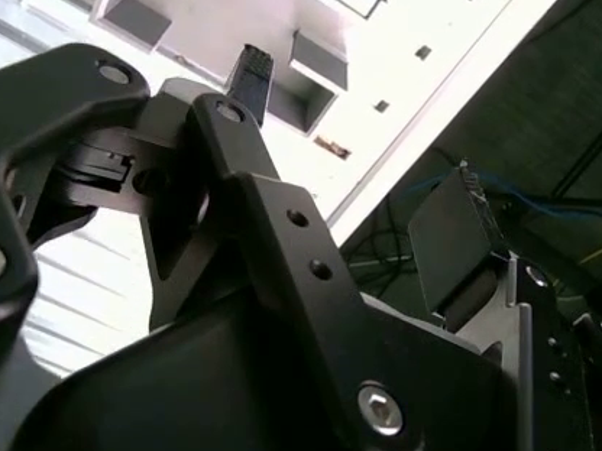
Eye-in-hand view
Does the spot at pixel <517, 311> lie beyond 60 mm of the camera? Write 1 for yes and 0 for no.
1

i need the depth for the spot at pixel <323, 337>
approximately 74 mm

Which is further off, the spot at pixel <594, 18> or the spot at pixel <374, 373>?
the spot at pixel <594, 18>

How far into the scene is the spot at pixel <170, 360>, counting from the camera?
approximately 69 mm

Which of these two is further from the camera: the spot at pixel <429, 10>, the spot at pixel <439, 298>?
the spot at pixel <429, 10>

